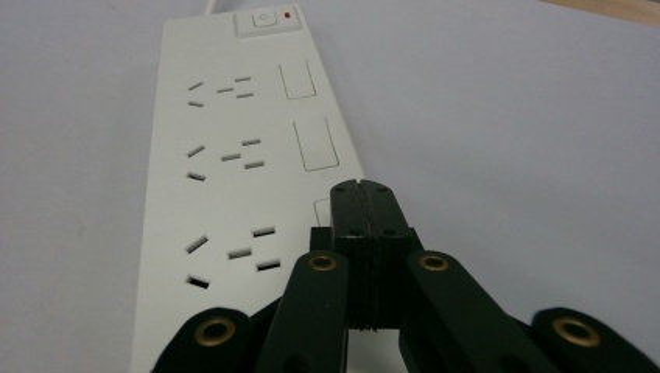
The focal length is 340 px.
1. How much further away from here is pixel column 22, row 260 than pixel column 217, row 285, in cm? Tell me briefly.
Approximately 3 cm.
2. Estimate how far from the lens pixel column 626, row 168 is. Measure in cm. Tell me briefly.
16 cm or so.
3. Depth of pixel column 159, row 238 from the viewer, in cm? Tell me briefly.
12 cm, roughly.
4. If you stretched a string from pixel column 382, row 341 straight to pixel column 634, row 115, how long would it be, in cm? Tell me briefly.
Just about 20 cm.
5. How much farther from the viewer is pixel column 634, row 115 than pixel column 131, row 210, in cm? Tell me briefly.
Around 3 cm deeper.
